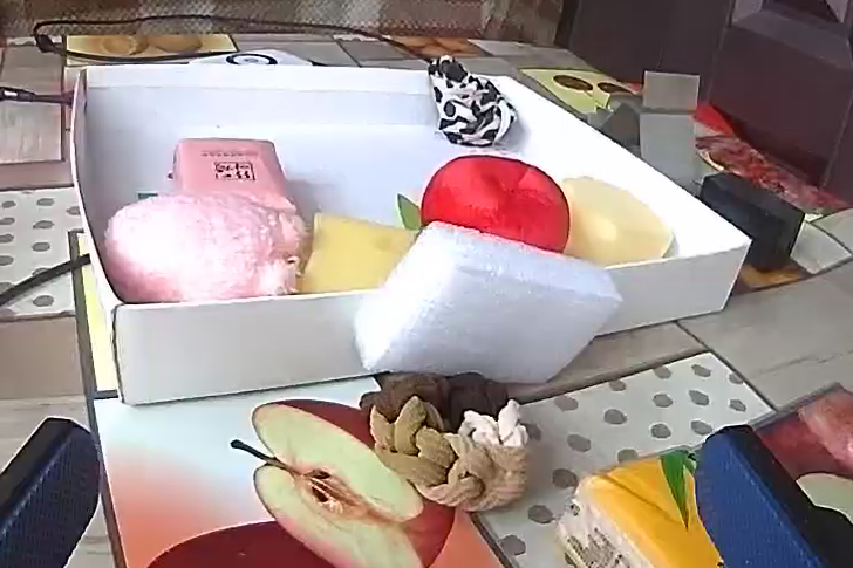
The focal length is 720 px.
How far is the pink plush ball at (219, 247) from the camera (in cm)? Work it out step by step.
Real span ≈ 7.3 cm
Endpoints: (101, 247), (304, 247)
Span in pixels = 304 - 101 = 203 px
Depth = focal length · real span / span in pixels = 720 · 7.3 / 203 = 25.9 cm
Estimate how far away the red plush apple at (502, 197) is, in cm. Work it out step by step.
Real span ≈ 6.3 cm
Endpoints: (429, 181), (570, 213)
Span in pixels = √((570 - 429)² + (213 - 181)²) = 145 px
Depth = focal length · real span / span in pixels = 720 · 6.3 / 145 = 31.3 cm
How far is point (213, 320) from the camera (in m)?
0.215
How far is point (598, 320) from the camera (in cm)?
25.0
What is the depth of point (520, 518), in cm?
20.6
